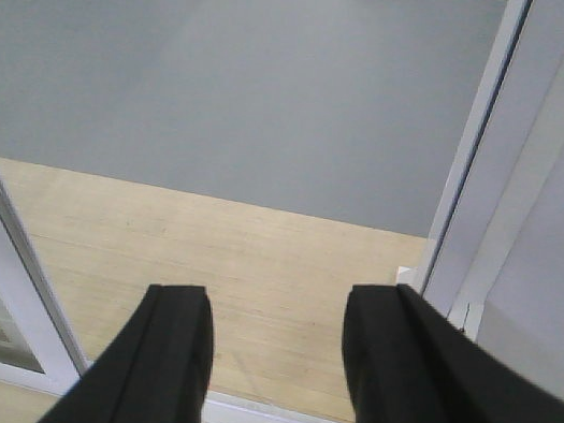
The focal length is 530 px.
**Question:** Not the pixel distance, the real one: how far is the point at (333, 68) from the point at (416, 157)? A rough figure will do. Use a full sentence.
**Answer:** The distance from the point at (333, 68) to the point at (416, 157) is 2 feet.

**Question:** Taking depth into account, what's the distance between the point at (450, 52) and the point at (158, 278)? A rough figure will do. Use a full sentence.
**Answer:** The 3D distance between the point at (450, 52) and the point at (158, 278) comes to 5 feet.

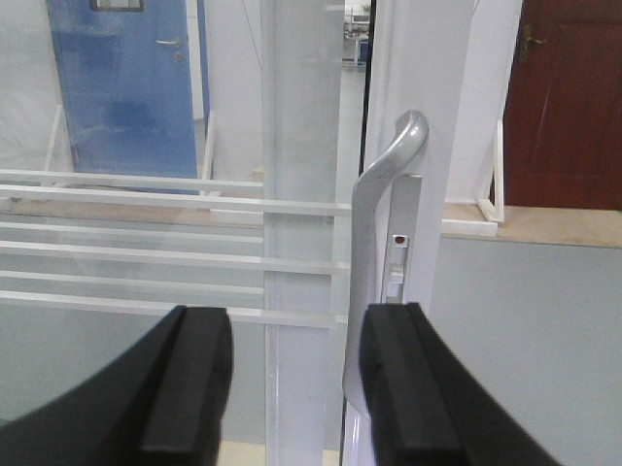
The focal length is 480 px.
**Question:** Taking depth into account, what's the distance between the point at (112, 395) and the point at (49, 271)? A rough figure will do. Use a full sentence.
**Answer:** The 3D distance between the point at (112, 395) and the point at (49, 271) comes to 2 feet.

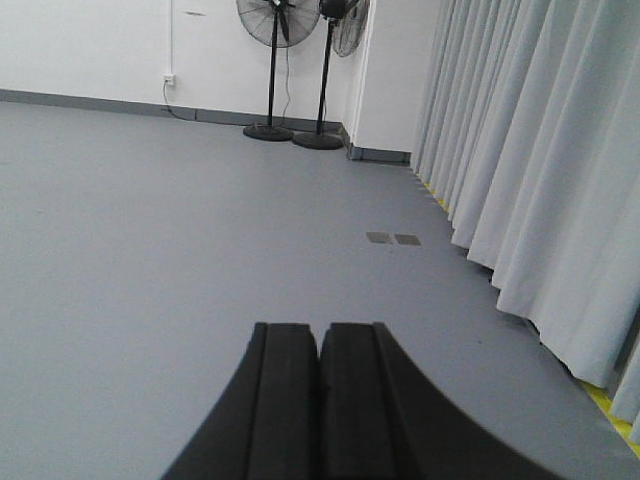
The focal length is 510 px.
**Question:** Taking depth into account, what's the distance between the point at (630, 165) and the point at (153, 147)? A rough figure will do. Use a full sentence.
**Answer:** The 3D distance between the point at (630, 165) and the point at (153, 147) comes to 9 feet.

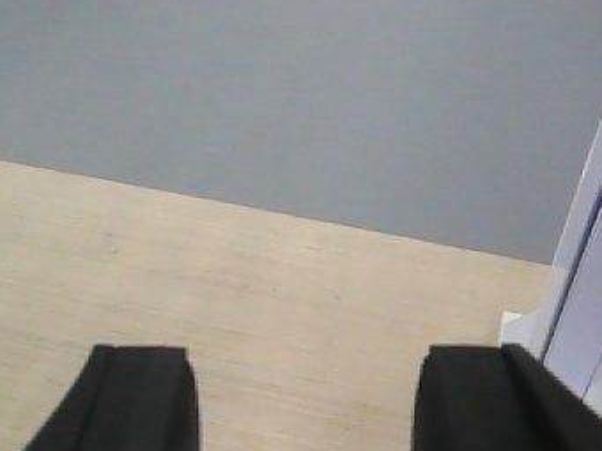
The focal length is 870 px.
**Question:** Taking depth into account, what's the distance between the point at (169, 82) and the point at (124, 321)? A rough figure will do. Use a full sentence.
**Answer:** The 3D distance between the point at (169, 82) and the point at (124, 321) comes to 2 feet.

